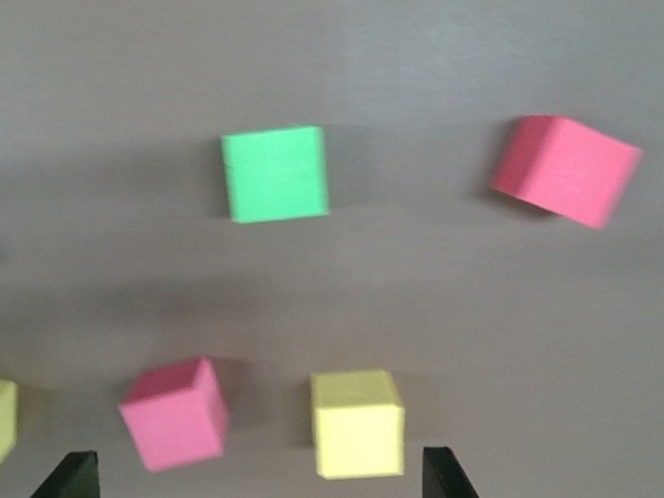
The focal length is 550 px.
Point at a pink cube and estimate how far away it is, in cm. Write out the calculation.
Pixel: (565, 167)
Edge pixels: (548, 210), (584, 126)
Size in the image = √((584 − 548)² + (210 − 126)²) = 91 px
True size ≈ 6.0 cm
Distance from the camera = focal length × true size / size in the image = 550 × 6.0 / 91 = 36.3 cm
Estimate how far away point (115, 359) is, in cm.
46.5
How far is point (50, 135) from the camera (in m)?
0.415
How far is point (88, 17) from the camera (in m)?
0.394
